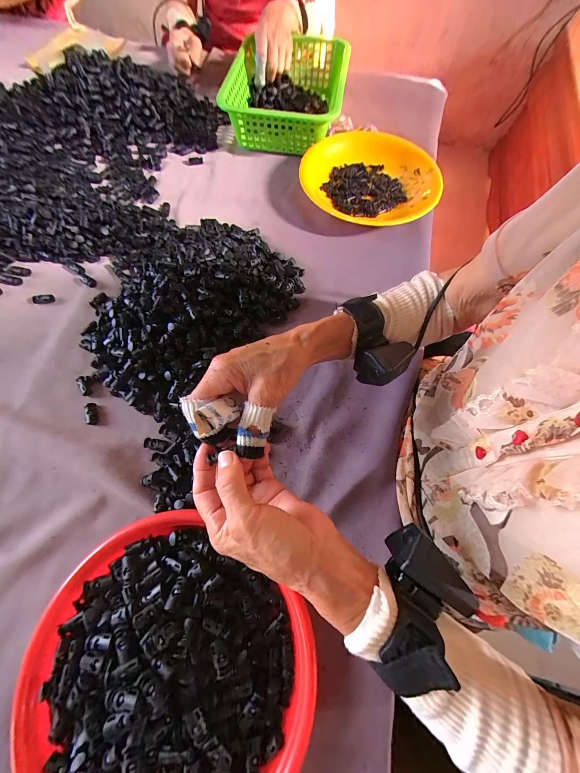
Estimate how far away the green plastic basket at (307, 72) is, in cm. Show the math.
Opposite edges: (216, 94), (344, 94)
Actual size ≈ 26.0 cm
Size in pixels = 344 - 216 = 128 px
Focal length ≈ 280 px
Distance = focal length × actual size / size in pixels = 280 × 26.0 / 128 = 56.9 cm
